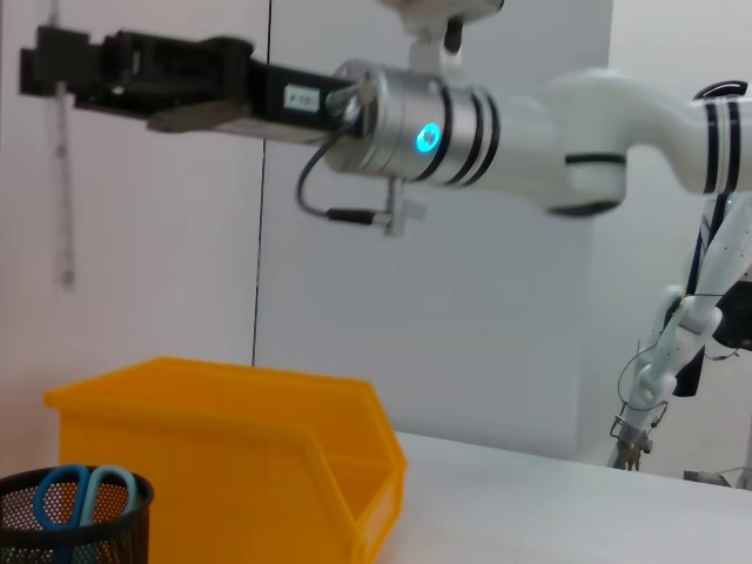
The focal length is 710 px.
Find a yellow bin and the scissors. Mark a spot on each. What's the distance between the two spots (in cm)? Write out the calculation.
Yellow bin: pixel (273, 467), depth ≈ 43.0 cm
Scissors: pixel (89, 482), depth ≈ 37.1 cm
Gap in the image plane ≈ 8.6 cm
Depth gap = 43.0 - 37.1 = 5.9 cm
Total distance = √(gap in the image plane² + depth gap²) = √(8.6² + 5.9²) = 10.4 cm
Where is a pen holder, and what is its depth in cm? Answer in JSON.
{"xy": [115, 537], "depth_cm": 32.2}
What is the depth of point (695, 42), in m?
2.283
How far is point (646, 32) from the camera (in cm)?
232.6
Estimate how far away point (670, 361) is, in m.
1.780
